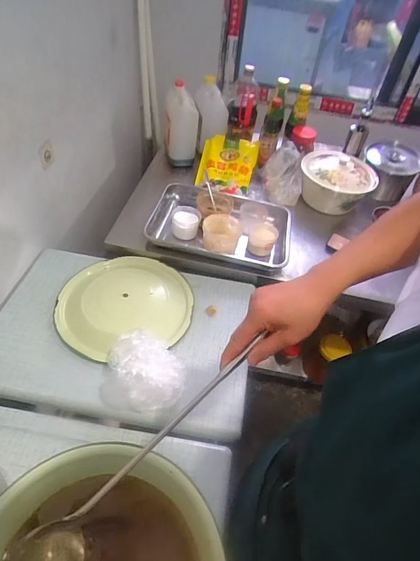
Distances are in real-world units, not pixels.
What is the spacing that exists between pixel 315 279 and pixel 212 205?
2.091ft

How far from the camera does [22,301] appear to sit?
0.831 metres

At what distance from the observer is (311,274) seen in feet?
1.436

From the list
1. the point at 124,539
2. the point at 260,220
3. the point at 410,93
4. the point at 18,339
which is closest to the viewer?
the point at 124,539

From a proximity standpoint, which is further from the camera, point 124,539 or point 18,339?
point 18,339

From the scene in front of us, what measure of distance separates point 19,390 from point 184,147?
0.836m

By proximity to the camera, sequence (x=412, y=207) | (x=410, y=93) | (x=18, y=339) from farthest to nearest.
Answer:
1. (x=410, y=93)
2. (x=18, y=339)
3. (x=412, y=207)

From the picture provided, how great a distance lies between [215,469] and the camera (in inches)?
25.06

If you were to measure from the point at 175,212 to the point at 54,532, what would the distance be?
740 mm

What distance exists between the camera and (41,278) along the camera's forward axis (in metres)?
0.878

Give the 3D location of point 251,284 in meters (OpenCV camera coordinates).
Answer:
(0.105, 0.010, 0.926)

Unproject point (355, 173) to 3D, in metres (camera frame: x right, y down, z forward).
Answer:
(0.431, -0.317, 1.083)

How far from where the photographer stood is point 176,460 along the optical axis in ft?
2.087

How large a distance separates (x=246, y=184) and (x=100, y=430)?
783mm

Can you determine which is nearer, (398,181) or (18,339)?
(18,339)

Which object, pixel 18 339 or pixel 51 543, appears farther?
pixel 18 339

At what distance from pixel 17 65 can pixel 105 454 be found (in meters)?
1.015

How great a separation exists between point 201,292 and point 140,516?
493mm

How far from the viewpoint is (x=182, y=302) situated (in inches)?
34.04

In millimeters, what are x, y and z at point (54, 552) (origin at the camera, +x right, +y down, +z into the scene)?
(-161, 281, 378)

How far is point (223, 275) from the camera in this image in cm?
94.5

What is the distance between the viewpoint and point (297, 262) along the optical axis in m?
0.991

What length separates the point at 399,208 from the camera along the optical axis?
43.7cm
